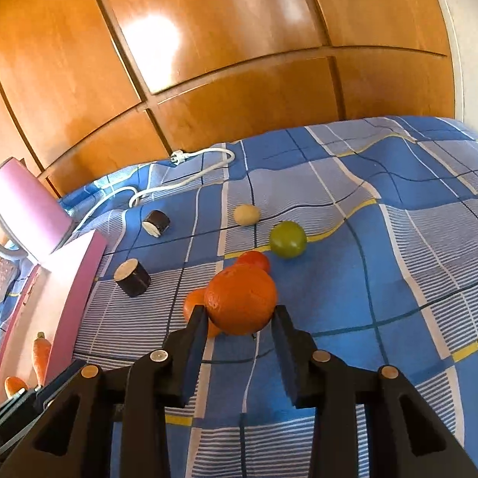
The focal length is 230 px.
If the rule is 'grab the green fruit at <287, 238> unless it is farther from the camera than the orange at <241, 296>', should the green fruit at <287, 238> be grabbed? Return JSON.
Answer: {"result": "no"}
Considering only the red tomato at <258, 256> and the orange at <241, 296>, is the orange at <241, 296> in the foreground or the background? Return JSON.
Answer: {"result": "the foreground"}
